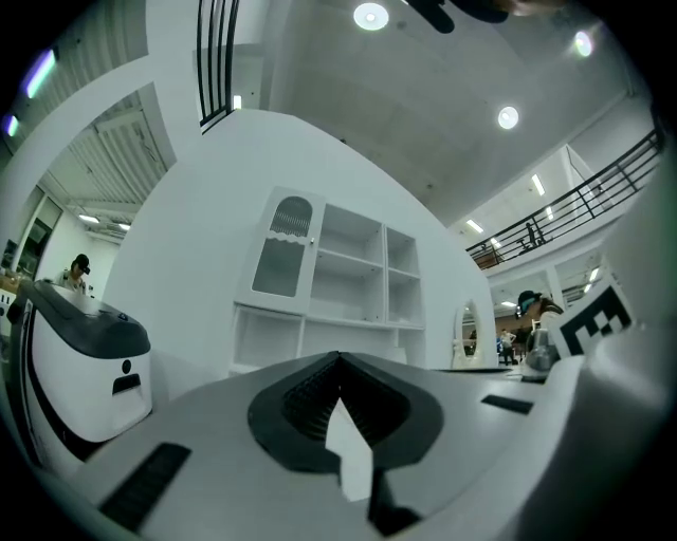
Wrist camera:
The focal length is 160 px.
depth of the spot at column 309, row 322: 86.4 cm.
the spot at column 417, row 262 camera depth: 98.6 cm.
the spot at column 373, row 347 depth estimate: 94.0 cm.
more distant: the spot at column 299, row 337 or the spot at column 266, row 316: The spot at column 266, row 316.
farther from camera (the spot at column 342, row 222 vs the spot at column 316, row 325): The spot at column 342, row 222.
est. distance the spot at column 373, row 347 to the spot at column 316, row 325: 39.1 cm.
